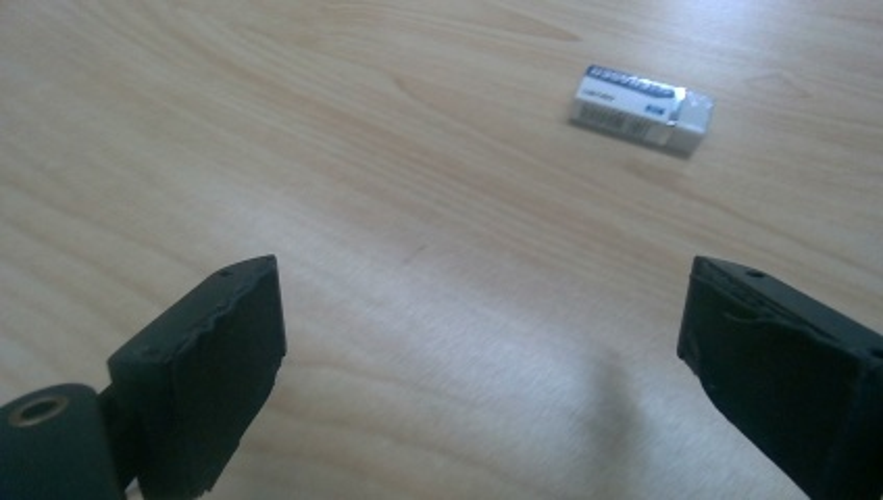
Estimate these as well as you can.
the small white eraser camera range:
147 mm
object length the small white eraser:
43 mm
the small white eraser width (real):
20 mm
